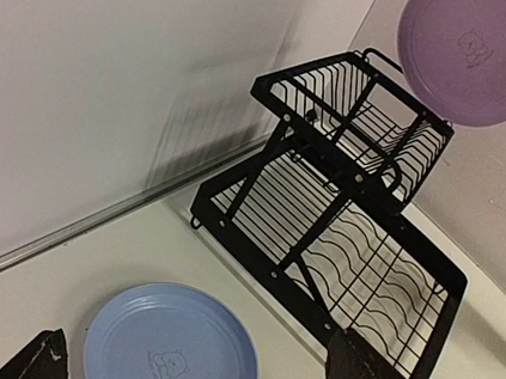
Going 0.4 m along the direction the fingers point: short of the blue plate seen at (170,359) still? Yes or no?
no
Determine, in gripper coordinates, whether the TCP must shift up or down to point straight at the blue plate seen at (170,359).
down
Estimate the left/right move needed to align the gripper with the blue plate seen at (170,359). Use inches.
left 1.2
